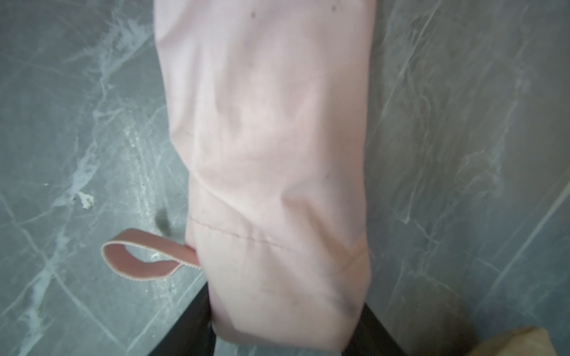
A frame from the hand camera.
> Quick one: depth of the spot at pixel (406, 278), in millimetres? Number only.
108
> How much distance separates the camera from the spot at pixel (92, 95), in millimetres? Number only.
87
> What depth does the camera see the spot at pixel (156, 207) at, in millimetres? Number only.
94
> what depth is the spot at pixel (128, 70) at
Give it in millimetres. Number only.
87
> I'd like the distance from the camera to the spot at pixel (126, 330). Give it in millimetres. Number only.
98
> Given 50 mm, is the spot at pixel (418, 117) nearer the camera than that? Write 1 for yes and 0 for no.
0
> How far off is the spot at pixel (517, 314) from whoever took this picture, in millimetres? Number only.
116
